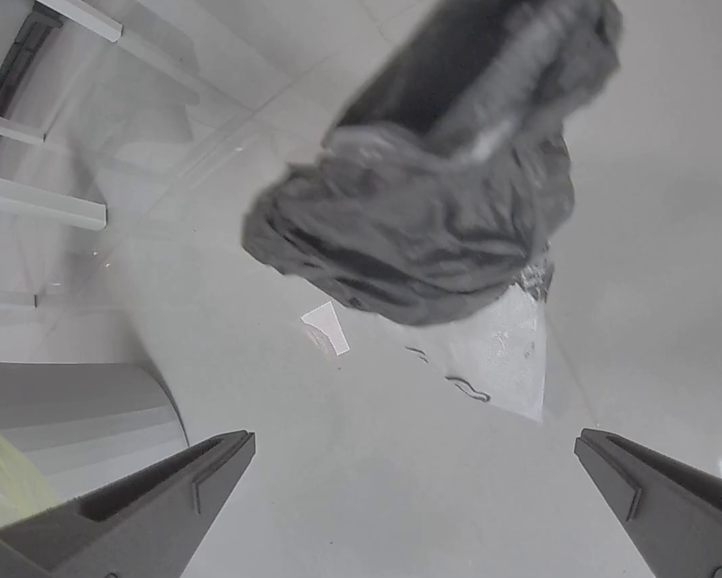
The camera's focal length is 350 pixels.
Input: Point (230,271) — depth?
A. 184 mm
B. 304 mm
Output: B
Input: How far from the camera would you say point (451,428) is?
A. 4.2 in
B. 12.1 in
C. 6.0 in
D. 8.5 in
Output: D
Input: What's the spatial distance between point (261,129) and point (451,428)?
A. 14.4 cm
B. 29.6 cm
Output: B
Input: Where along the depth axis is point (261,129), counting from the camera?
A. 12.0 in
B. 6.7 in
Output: A
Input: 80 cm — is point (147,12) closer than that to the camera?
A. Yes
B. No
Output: A
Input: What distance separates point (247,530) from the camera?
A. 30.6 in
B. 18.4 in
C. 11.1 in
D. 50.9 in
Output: C
